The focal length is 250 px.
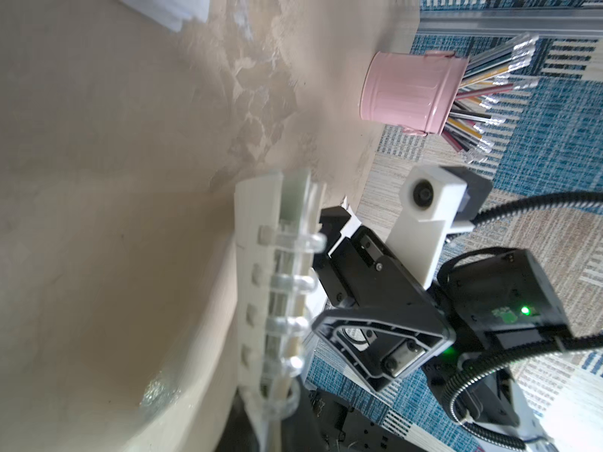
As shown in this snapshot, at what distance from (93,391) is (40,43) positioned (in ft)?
0.519

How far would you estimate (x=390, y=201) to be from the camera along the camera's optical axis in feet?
2.315

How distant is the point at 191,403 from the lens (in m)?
0.233

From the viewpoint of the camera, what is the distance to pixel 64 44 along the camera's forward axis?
75 millimetres

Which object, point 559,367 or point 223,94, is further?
point 559,367

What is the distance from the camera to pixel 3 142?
0.230ft

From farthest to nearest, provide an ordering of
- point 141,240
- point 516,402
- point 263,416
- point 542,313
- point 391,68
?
point 391,68
point 516,402
point 542,313
point 141,240
point 263,416

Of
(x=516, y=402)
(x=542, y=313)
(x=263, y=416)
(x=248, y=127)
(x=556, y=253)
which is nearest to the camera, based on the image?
(x=263, y=416)

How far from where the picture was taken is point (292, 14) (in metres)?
0.174

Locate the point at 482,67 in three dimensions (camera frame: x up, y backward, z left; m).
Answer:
(0.186, -0.339, -0.224)

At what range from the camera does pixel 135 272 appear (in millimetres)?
130

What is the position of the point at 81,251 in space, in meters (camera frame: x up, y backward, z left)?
(-0.011, -0.102, 0.097)

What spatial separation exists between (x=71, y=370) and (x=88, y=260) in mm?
57

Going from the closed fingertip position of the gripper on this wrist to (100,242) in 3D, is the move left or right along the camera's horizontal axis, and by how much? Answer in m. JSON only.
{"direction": "left", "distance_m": 0.083}

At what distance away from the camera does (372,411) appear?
2.699ft

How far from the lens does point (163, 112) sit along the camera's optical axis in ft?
0.376

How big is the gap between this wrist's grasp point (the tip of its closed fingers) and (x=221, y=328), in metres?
0.161

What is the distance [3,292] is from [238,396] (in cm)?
9.6

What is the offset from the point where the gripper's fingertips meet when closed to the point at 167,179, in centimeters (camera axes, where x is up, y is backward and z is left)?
(7.1, -3.3, 6.2)

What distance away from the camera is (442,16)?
584mm

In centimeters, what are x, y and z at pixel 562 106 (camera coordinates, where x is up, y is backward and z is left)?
(22.0, -55.0, -50.6)

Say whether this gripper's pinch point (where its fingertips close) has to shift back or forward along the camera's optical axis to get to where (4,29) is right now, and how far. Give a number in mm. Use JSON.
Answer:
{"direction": "back", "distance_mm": 33}

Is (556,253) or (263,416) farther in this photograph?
(556,253)

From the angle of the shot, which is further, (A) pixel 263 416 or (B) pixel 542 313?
(B) pixel 542 313

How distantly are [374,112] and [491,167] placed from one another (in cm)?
38.3

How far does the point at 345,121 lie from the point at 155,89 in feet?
0.921

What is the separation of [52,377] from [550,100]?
812mm
